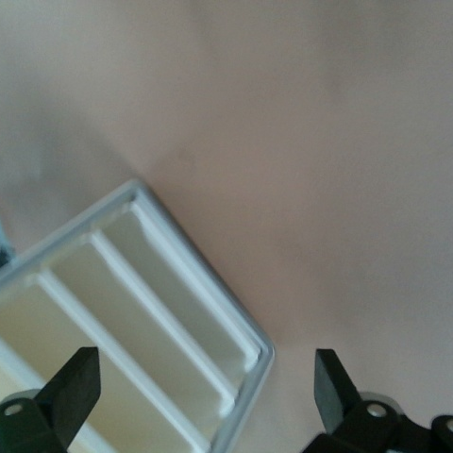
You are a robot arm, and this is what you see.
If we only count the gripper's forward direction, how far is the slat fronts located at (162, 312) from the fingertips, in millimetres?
Close to 234 millimetres.

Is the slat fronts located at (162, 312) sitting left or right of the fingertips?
Looks like left.

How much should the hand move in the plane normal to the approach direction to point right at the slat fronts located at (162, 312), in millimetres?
Go 64 millimetres left and 49 millimetres down.

